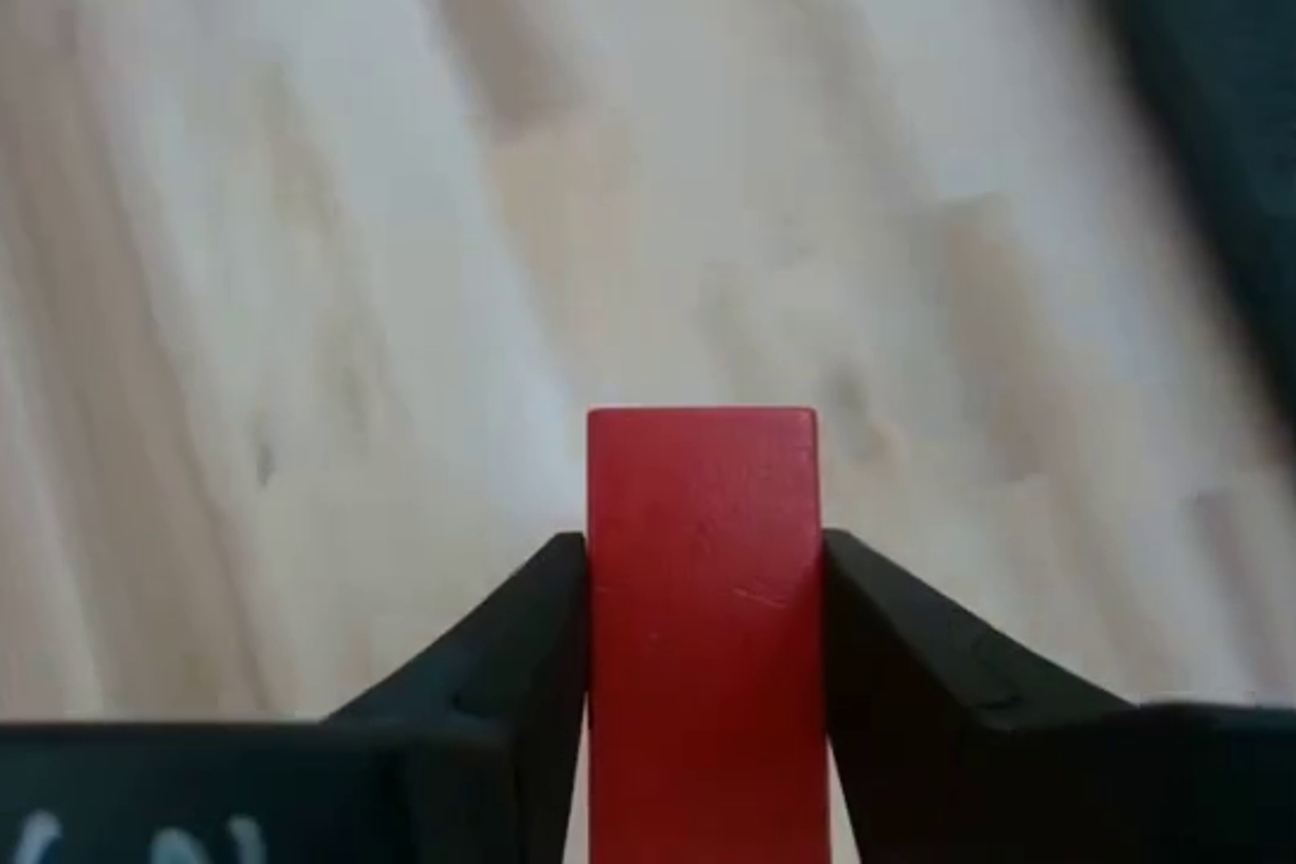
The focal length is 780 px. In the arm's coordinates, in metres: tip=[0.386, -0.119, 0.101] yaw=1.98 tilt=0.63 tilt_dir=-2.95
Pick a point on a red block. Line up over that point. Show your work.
Red block: at (704, 553)
Where the gripper would land: (688, 569)
Gap right in the image ≈ -0.002 m
Gap up in the image ≈ 0.001 m
Image right, in the arm's axes = (cos(yaw), sin(yaw)) = (cos(1.98), sin(1.98)) = (-0.398, 0.917)
Image up, in the arm's axes = (-sin(yaw), cos(yaw)) = (-0.917, -0.398)
Move = gap right × image right + gap up × image up = -0.002 × (-0.398, 0.917) + 0.001 × (-0.917, -0.398) = (0.000, -0.002) m
New position = tip + move = (0.386, -0.119) + (0.000, -0.002) = (0.386, -0.121) m
Distance to move = √(0.000² + (-0.002)²) = 0.002 m
Lined up before moving (within 0.02 m)? 0.002 < 0.02, so yes
